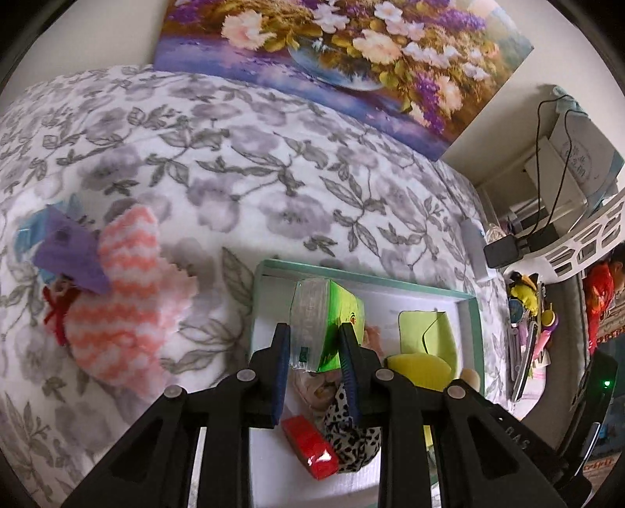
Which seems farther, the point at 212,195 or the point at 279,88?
the point at 279,88

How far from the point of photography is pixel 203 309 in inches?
6.81

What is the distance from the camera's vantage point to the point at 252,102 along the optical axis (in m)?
0.283

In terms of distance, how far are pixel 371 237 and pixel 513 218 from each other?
773 mm

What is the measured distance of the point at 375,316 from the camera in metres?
0.232

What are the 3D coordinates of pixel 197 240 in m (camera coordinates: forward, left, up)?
(0.190, 0.098, 0.024)

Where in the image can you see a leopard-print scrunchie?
[352, 434]

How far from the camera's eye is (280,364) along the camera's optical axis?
87 millimetres

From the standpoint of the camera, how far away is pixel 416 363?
194mm

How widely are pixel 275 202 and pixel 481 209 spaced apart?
540 mm

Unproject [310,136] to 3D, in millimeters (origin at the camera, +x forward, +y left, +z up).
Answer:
(298, 1, 184)

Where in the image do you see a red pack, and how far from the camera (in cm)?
(311,446), 11.7 cm

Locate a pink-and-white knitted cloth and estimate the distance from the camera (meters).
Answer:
(121, 297), 0.120 meters

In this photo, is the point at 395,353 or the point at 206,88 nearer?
the point at 395,353

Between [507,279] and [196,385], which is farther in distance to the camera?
[507,279]

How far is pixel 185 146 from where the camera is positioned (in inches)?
8.33

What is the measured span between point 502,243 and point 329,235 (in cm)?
30.8

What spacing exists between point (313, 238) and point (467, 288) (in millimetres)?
275

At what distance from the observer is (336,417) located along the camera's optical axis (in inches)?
5.53

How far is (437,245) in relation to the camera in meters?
0.327

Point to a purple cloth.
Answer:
[70, 254]

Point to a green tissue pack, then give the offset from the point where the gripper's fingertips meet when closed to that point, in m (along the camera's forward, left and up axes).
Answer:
(326, 324), offset (-0.018, -0.008, 0.008)
